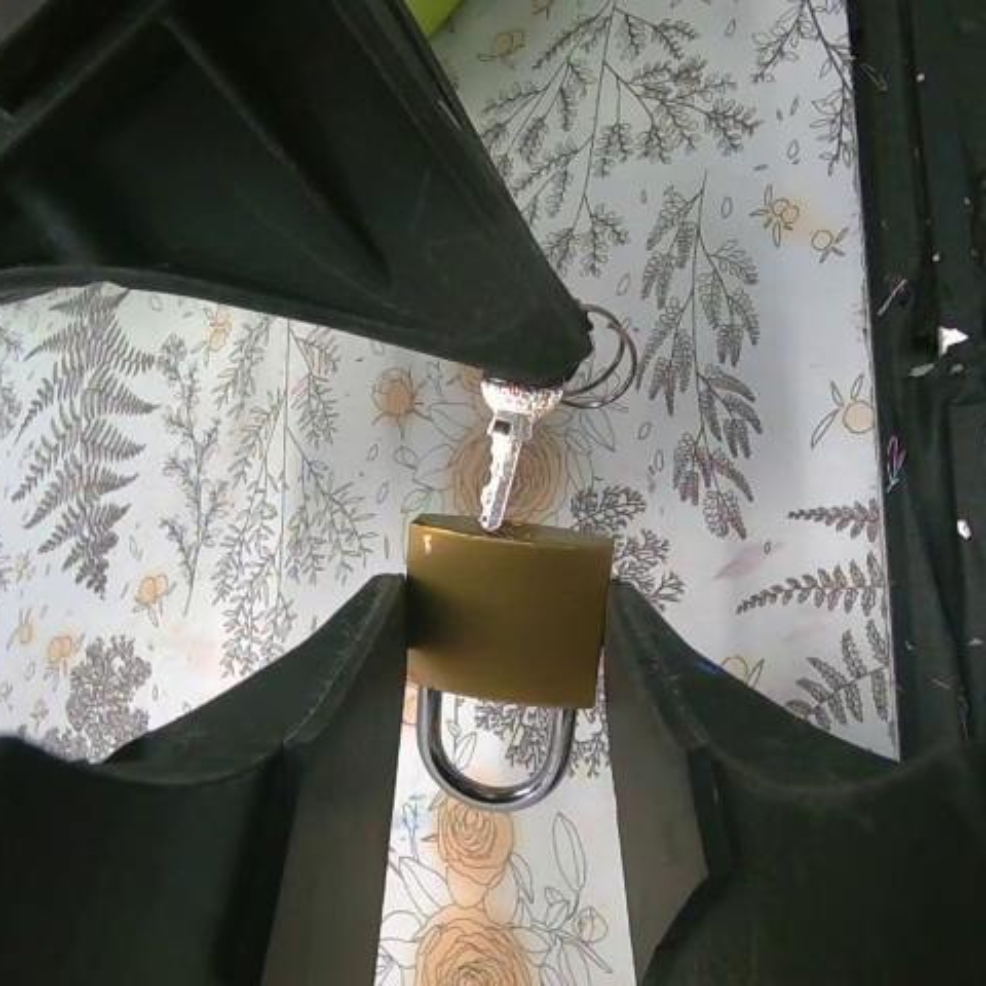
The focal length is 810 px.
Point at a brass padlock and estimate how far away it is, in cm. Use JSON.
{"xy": [504, 604], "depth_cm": 14.2}
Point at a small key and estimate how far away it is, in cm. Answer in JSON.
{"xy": [518, 405], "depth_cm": 14.8}
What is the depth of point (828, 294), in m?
0.217
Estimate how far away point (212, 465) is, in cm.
31.7
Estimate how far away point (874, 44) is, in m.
0.227
